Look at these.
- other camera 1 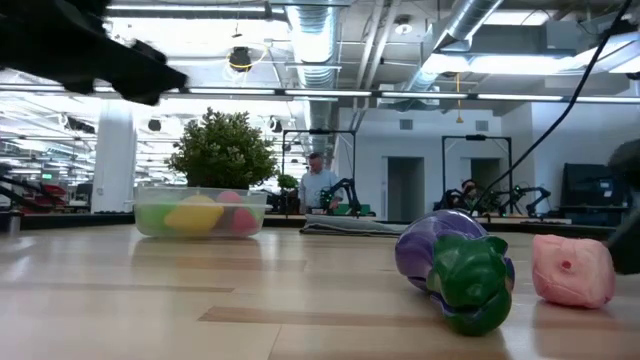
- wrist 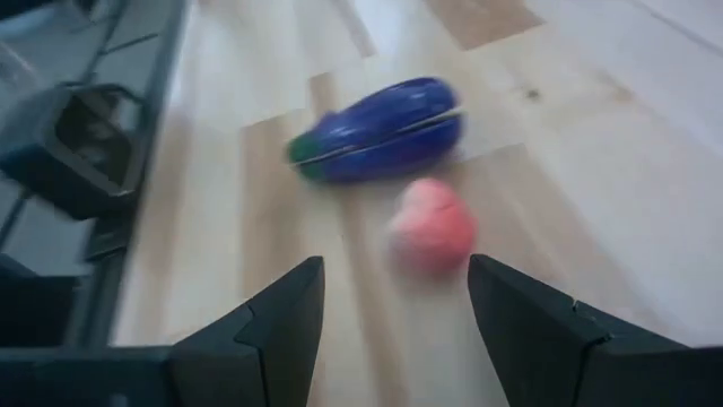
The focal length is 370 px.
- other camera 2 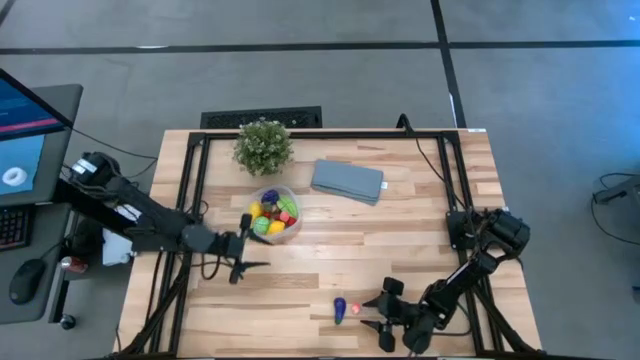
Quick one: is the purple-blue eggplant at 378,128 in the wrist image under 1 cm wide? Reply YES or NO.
NO
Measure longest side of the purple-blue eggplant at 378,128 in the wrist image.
6.7 cm
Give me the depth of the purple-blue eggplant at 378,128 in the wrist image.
13.9 cm
